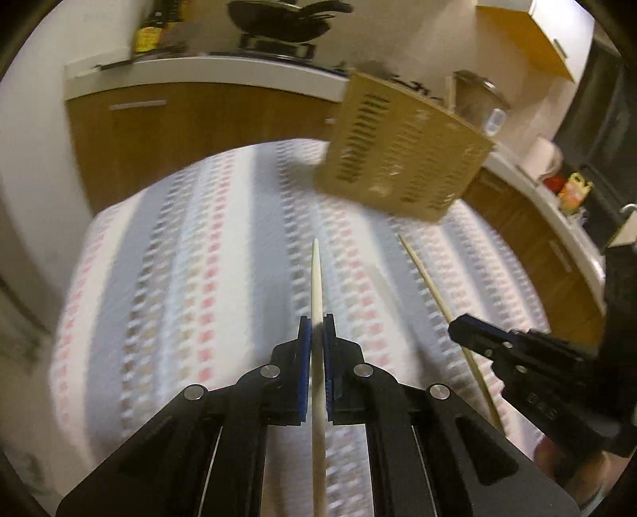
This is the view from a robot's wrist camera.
Q1. How much is the distance from the striped cloth @ (191, 254) to the tan slotted basket @ (402, 155)?
A1. about 22.7 cm

Q2. How much is the distance from the white counter @ (199, 75) to the surface at (137, 168)?
A2. about 26.4 cm

Q3. How much is the distance from the surface at (223, 223) to the surface at (399, 226)?
A3. about 19.3 cm

